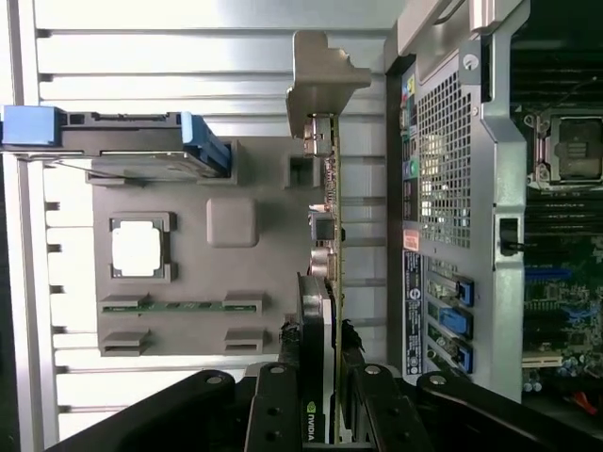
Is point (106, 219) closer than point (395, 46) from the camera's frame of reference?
No

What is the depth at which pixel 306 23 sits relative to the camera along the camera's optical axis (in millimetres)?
347

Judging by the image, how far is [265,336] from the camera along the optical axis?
1.147 ft

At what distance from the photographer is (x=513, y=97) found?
1.108 ft

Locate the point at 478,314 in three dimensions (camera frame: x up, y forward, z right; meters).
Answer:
(-0.048, 0.211, 0.102)

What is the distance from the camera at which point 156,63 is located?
1.136 ft

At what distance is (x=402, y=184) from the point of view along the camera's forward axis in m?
0.340

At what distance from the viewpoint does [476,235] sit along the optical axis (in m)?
0.212

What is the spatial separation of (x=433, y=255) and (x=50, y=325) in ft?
1.178

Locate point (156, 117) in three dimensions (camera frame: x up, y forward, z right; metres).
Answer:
(0.060, 0.197, -0.077)

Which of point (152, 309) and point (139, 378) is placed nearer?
point (152, 309)

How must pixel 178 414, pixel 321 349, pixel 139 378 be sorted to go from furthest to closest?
pixel 139 378 → pixel 321 349 → pixel 178 414

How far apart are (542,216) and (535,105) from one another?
0.102m

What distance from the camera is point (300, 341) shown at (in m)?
0.136

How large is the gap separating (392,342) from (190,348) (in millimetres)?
192

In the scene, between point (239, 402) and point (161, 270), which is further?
point (161, 270)

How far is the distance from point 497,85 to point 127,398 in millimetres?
404

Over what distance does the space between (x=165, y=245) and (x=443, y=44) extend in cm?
27.5

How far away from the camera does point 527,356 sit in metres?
0.344

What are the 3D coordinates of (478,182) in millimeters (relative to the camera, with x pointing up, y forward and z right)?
(27, 208, 100)

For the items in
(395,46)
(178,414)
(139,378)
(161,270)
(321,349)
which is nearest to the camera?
(178,414)

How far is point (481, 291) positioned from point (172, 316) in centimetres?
26.5

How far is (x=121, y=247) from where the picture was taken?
32.9cm
